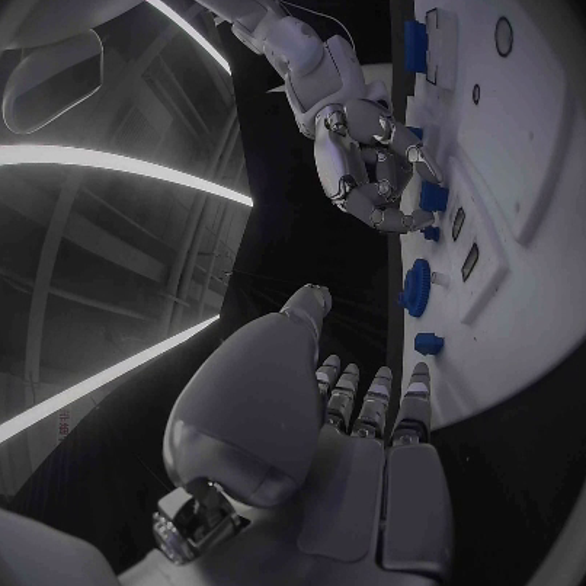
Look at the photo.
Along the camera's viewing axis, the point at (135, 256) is 1.64 meters out.
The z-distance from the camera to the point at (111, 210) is 1.47 meters.
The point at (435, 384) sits 0.12 meters from the camera.
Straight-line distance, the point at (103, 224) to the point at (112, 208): 0.16 meters.
